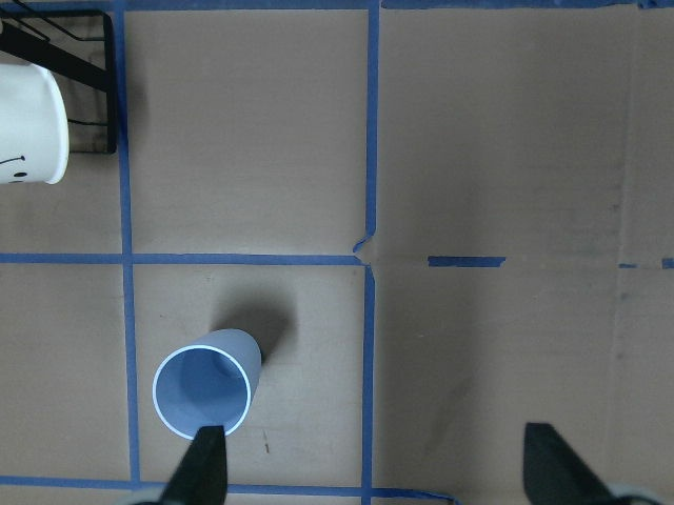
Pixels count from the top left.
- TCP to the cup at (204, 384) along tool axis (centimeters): 29
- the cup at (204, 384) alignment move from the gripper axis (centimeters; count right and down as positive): [-14, 10]
